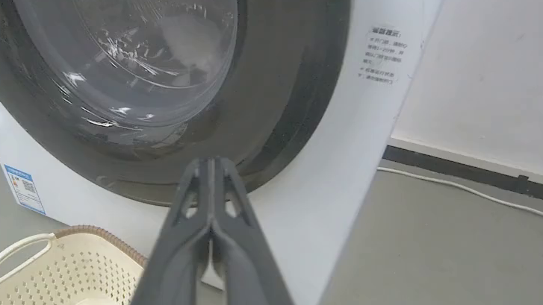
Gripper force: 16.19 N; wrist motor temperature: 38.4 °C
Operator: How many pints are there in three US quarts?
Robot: There are six US pints in three US quarts.
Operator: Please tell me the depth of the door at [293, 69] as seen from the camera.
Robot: approximately 308 mm
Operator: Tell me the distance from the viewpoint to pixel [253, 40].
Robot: approximately 319 mm
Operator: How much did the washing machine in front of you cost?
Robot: I can't tell its price from what I see.
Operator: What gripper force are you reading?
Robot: 16.19 N.
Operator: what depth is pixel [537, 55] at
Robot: approximately 798 mm
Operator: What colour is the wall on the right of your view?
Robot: White.
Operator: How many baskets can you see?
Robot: I can see one basket.
